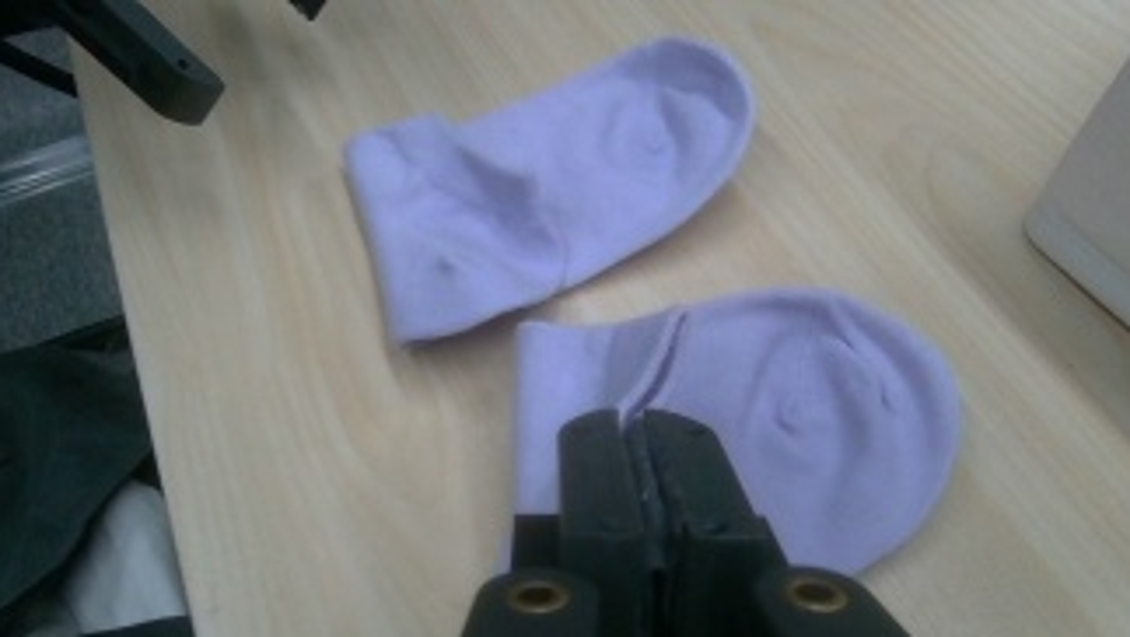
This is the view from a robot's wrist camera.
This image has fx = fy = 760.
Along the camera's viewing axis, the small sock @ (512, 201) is 226 millimeters out.
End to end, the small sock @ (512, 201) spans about 120 millimeters.
